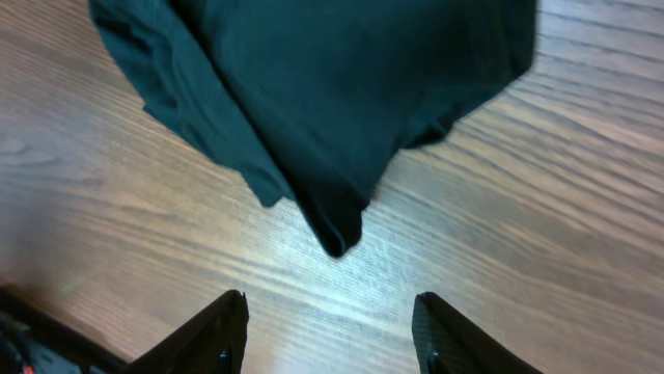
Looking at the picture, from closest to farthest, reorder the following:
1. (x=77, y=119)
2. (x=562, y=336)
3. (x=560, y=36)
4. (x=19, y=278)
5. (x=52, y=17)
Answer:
(x=560, y=36)
(x=562, y=336)
(x=52, y=17)
(x=77, y=119)
(x=19, y=278)

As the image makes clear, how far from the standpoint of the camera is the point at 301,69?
193mm

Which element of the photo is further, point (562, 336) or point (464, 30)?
point (562, 336)

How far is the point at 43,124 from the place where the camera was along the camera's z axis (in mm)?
279

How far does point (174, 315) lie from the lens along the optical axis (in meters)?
0.31

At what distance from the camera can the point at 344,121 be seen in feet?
0.64

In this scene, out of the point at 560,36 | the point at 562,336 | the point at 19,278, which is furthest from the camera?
the point at 19,278

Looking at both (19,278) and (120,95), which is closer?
(120,95)

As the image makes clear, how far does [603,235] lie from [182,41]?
0.876ft

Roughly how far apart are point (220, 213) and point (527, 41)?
0.22m

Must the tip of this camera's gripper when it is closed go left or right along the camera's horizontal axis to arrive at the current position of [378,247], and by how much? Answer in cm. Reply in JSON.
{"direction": "right", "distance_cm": 3.2}

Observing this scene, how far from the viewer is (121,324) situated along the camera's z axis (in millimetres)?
336

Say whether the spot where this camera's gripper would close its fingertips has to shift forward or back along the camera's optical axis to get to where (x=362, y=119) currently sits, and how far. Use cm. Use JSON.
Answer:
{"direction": "forward", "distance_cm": 9.6}

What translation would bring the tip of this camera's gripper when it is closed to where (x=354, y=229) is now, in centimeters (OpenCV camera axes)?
(1.6, -0.7, 12.3)

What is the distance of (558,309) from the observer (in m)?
0.20

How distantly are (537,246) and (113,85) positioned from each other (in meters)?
0.30

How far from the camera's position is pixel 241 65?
20.4 centimetres

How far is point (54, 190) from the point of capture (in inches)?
11.90

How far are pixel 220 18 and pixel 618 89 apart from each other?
213mm

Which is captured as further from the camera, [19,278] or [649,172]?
[19,278]

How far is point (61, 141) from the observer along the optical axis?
0.28 m

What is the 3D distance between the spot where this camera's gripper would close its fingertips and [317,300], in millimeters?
163

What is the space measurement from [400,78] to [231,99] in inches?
4.12

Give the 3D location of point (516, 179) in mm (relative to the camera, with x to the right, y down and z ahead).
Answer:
(102, -3, 182)

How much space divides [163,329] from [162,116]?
0.680 feet

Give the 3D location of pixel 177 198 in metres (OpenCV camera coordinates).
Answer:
(-0.117, 0.010, 0.260)

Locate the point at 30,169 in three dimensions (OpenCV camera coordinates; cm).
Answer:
(-27.1, -1.4, 30.3)
